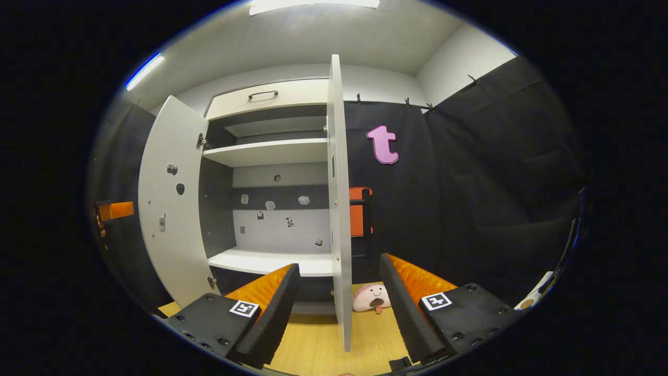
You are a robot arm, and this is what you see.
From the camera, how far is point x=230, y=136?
13 inches.
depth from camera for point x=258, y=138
14 inches.
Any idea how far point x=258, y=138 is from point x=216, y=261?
13 inches.
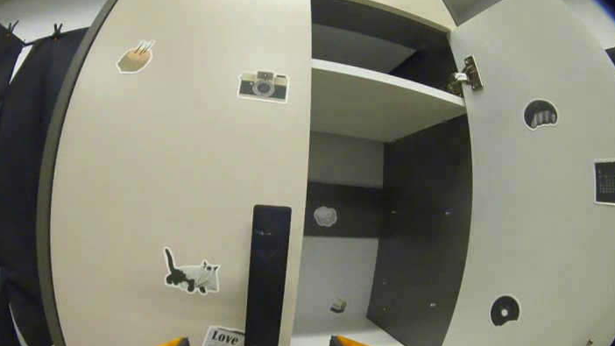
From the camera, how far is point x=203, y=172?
9 inches.
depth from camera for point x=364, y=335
17 inches.
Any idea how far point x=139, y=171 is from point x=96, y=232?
3 inches.
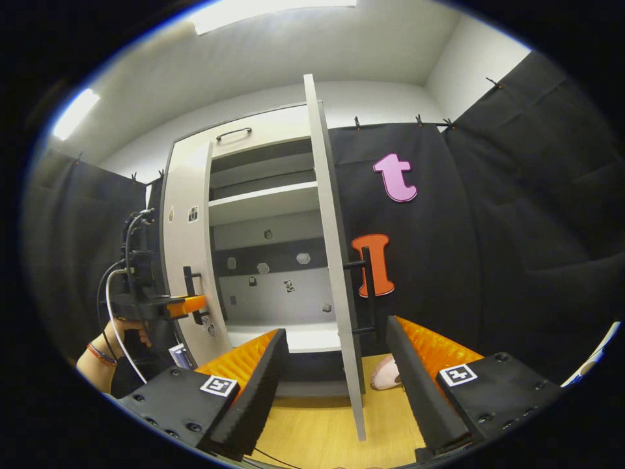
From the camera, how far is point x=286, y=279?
15 inches.
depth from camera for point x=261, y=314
14 inches.
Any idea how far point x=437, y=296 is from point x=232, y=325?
17 inches.
